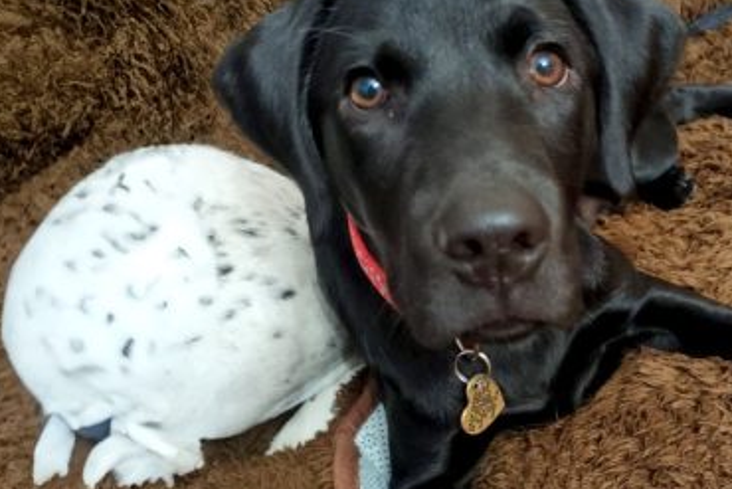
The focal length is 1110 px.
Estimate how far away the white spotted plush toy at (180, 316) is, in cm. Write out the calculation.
Edges: (10, 363), (361, 363)
Real span: about 16.0 cm
Span in the image = 361 - 10 = 351 px
Distance from the camera = focal length * real span / span in the image = 1110 * 16.0 / 351 = 50.6 cm
